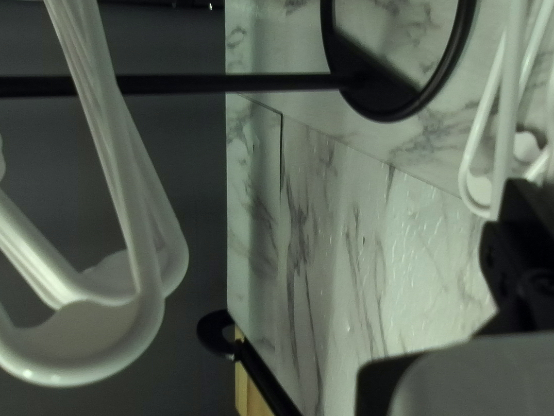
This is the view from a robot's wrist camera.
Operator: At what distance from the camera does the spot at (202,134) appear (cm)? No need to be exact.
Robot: 77 centimetres.
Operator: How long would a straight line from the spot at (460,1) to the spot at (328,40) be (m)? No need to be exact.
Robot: 0.14 metres.
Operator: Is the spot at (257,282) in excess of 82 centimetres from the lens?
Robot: No.
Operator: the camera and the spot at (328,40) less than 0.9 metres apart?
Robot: Yes.
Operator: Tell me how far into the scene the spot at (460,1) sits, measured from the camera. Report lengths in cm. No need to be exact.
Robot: 28 centimetres.
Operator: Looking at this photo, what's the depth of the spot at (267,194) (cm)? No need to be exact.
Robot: 57 centimetres.
